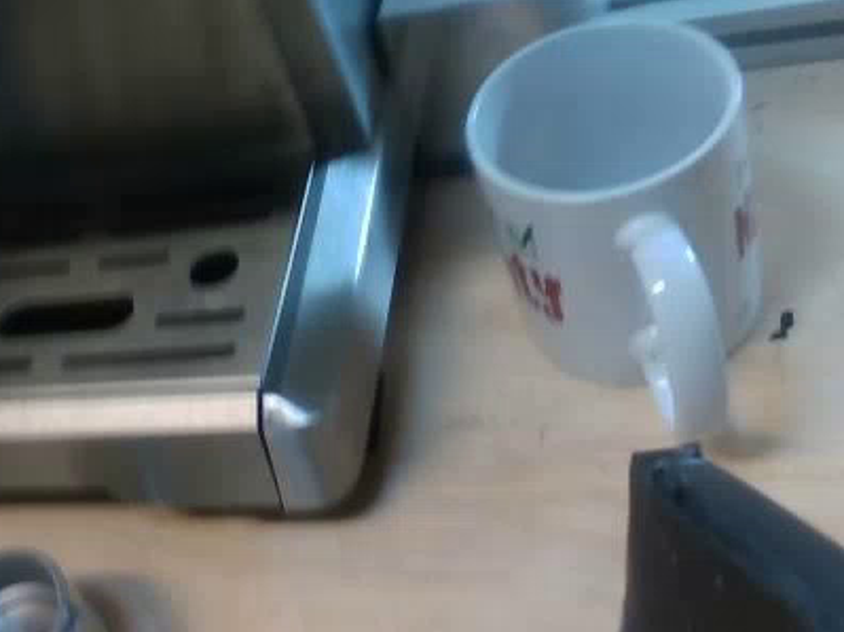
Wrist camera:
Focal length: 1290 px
To end up at the mug, should the machine at pixel x=49, y=72 be nudged left or right?
(1) left (2) right

2

Is the mug skinnier than 140 millimetres?
(1) No (2) Yes

2

Down or up in the picture: which way must the mug go to end up at the machine at pixel x=49, y=72?
(1) up (2) down

1

